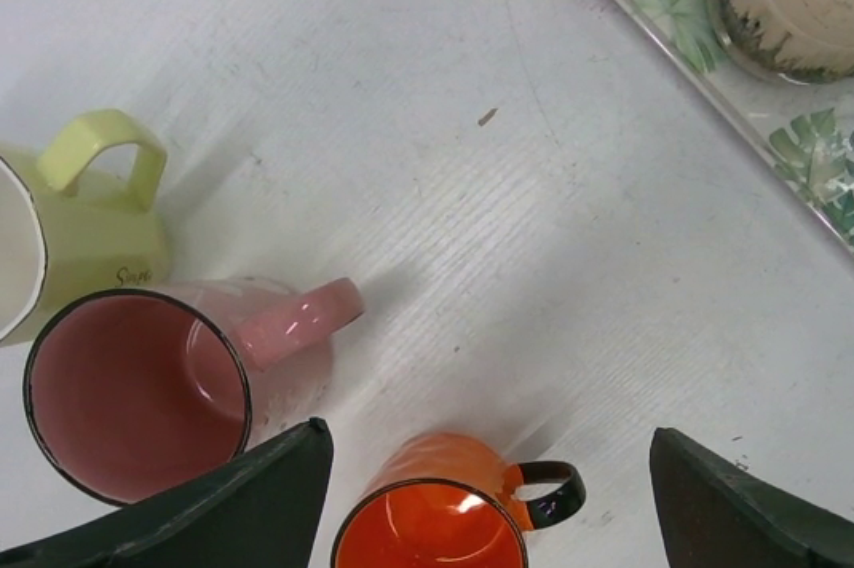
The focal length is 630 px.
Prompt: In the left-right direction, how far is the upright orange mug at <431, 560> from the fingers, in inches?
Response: I'd say 1.6in to the left.

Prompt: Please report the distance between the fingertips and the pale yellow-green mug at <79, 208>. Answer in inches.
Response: Estimated at 8.4in.

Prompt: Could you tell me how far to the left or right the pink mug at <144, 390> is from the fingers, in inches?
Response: 6.3in to the left or so.

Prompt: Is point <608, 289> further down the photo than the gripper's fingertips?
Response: No.

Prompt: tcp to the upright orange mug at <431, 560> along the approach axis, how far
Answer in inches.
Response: Still 2.4in.

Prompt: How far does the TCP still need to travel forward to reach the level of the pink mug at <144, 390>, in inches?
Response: 3.4in in the pointing direction.

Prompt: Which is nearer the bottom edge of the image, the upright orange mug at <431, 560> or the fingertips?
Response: The upright orange mug at <431, 560> is nearer the bottom of the image than the fingertips.

